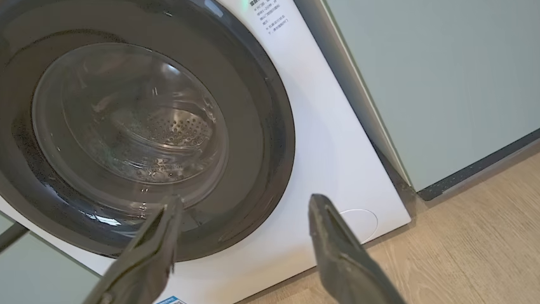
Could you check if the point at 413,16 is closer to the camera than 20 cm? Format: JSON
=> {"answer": false}
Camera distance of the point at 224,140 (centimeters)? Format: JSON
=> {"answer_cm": 48.6}
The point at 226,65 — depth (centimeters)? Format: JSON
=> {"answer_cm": 40.1}
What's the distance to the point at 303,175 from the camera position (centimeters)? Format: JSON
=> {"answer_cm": 54.7}
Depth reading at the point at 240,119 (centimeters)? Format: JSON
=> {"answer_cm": 44.7}
